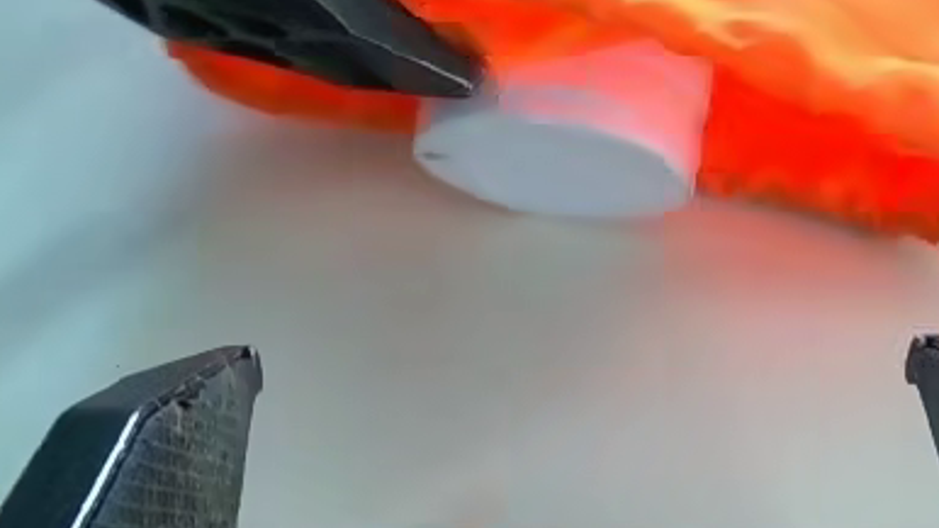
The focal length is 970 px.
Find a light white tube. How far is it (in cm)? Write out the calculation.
Pixel: (563, 130)
Opposite edges: (417, 130), (701, 130)
Size in the image = 701 - 417 = 284 px
Physical size ≈ 4.2 cm
Depth = focal length · physical size / size in the image = 970 · 4.2 / 284 = 14.3 cm
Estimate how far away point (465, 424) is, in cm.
13.3
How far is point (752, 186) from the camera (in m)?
0.15
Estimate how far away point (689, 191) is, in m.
0.14
